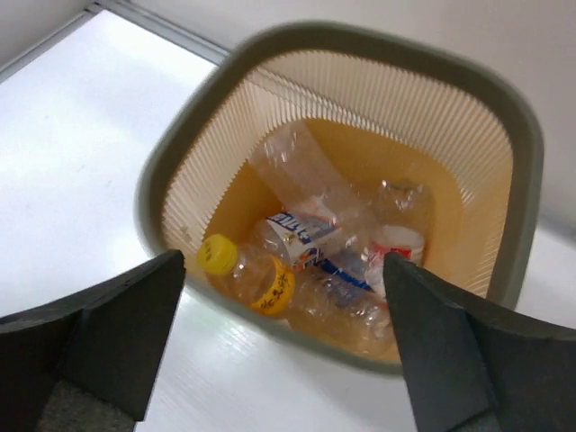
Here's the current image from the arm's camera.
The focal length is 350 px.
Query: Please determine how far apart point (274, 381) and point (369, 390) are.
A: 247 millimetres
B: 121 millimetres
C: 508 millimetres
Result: B
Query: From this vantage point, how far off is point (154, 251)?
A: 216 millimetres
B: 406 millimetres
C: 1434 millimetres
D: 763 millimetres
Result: A
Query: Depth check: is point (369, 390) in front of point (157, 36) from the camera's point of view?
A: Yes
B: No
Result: A
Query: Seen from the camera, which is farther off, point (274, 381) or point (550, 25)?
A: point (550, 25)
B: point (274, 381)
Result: B
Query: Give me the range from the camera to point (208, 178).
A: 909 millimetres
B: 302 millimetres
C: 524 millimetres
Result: B
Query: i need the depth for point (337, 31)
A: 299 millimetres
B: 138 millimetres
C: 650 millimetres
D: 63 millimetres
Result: A
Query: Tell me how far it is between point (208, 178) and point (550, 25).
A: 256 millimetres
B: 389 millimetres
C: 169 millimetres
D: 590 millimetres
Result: B
